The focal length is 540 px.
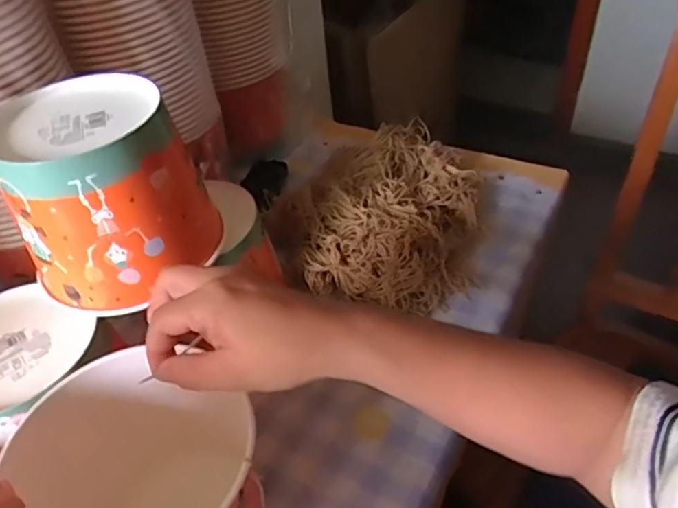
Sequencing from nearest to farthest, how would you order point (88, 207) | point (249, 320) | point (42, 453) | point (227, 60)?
1. point (249, 320)
2. point (88, 207)
3. point (42, 453)
4. point (227, 60)

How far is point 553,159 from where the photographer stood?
2642mm

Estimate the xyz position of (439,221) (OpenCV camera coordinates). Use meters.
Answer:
(0.119, -0.039, 0.642)

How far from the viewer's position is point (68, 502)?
430 millimetres

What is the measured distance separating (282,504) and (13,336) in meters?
0.26

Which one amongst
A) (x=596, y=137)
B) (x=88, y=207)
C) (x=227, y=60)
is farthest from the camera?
(x=596, y=137)

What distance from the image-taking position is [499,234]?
651mm

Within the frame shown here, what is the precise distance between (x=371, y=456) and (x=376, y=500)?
0.132 ft

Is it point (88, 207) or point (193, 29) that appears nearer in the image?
point (88, 207)

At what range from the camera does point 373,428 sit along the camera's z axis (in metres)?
0.49

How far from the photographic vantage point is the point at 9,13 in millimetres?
434

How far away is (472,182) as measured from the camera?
0.69 m

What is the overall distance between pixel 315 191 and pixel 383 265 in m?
0.14

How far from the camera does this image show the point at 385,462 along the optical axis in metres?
0.47

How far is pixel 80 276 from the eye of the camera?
0.42 metres

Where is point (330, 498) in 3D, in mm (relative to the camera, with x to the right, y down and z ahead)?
(-7, 204, 452)

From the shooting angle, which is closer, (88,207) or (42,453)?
(88,207)

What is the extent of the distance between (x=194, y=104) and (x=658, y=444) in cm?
54.6

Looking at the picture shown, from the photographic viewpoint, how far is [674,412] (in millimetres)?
311

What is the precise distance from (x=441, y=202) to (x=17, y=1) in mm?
468

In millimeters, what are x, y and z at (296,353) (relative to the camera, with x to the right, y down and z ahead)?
(-24, 57, 310)

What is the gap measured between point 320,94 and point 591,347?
77.8 centimetres
